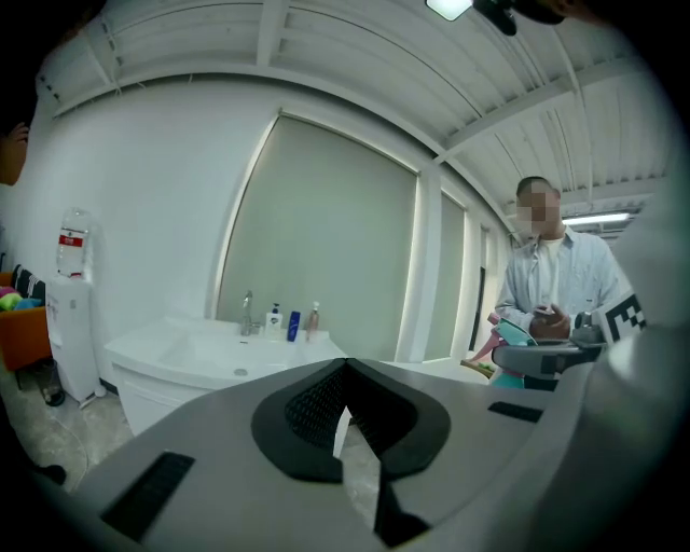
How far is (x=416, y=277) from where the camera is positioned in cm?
149.6

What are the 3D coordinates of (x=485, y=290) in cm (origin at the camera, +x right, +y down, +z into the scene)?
(238.1, 22.9, 227.5)

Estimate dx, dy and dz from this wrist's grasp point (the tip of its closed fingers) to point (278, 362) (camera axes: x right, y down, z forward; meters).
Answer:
(-0.291, 0.308, 0.501)

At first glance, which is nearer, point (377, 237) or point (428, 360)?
point (377, 237)

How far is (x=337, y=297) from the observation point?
1.24m

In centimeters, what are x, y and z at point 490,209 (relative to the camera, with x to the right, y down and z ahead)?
(245.2, -115.3, 211.9)

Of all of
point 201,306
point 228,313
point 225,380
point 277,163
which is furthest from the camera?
point 277,163

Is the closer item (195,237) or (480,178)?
(195,237)

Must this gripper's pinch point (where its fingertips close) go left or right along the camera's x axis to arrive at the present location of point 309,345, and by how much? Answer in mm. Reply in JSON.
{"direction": "left", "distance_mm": 219}

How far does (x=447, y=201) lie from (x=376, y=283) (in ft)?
5.35

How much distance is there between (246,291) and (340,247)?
750mm

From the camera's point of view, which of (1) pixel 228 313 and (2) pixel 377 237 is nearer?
(1) pixel 228 313

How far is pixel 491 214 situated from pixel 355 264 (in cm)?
272.0

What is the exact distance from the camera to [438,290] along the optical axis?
1739 millimetres

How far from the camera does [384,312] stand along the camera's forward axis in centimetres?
141.8

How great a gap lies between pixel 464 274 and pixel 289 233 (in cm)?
224.2

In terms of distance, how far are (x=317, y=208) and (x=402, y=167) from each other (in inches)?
46.14

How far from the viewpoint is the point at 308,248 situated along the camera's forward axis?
3.804 ft

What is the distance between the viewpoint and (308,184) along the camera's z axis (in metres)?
1.16

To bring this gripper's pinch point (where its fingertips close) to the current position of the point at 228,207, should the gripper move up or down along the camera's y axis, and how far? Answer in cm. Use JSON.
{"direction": "up", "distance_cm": 47.7}

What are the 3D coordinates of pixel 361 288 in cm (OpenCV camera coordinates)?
(12.9, 9.3, 132.7)

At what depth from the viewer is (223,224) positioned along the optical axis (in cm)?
82.2

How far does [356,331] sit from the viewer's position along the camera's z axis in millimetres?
1302

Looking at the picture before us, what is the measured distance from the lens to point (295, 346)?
2.766 ft

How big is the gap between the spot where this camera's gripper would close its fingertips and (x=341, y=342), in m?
1.23

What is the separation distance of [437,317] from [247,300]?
188.6 cm

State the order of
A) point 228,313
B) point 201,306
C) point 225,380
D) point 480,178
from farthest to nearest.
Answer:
point 480,178, point 228,313, point 201,306, point 225,380
